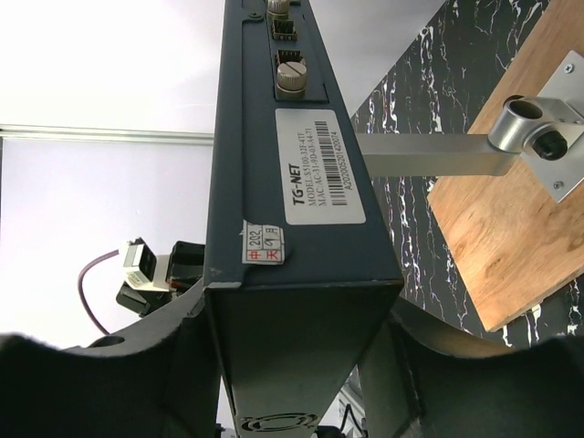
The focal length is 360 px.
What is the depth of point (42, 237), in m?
0.983
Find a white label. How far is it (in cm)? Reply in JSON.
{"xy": [321, 192], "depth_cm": 8.9}
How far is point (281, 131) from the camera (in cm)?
10.4
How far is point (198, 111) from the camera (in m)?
0.915
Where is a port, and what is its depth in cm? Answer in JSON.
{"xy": [283, 27], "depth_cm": 14.9}
